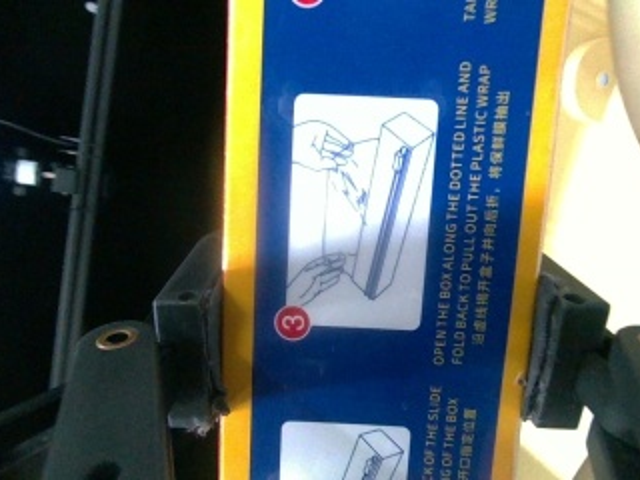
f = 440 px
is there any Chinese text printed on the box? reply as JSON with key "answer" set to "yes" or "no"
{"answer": "yes"}
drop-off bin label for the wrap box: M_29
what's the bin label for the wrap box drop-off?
The drop-off bin label is M_29.
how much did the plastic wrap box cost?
I can't tell the price of the box from this photo.
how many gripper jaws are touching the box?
Two gripper jaws are touching the box.
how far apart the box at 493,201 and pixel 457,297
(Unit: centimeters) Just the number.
1.8
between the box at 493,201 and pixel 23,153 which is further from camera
pixel 23,153
